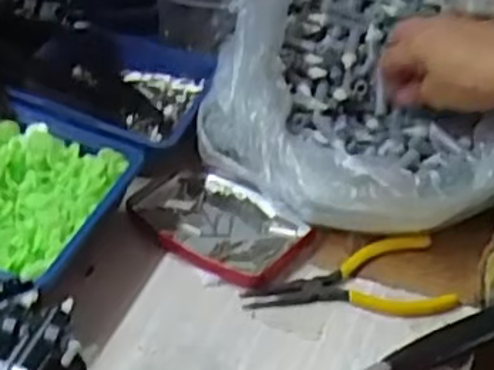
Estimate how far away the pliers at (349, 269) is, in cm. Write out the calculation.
Edge pixels: (241, 295), (459, 303)
Physical span across the line of sight ≈ 13.8 cm
Span in pixels = sqrt((459 - 241)^2 + (303 - 295)^2) = 218 px
Focal length ≈ 810 px
Distance from the camera = focal length * physical span / span in pixels = 810 * 13.8 / 218 = 51.3 cm
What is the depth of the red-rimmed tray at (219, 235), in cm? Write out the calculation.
Edge pixels: (144, 185), (289, 266)
Physical span across the line of sight ≈ 11.6 cm
Span in pixels = sqrt((289 - 144)^2 + (266 - 185)^2) = 166 px
Distance from the camera = focal length * physical span / span in pixels = 810 * 11.6 / 166 = 56.6 cm
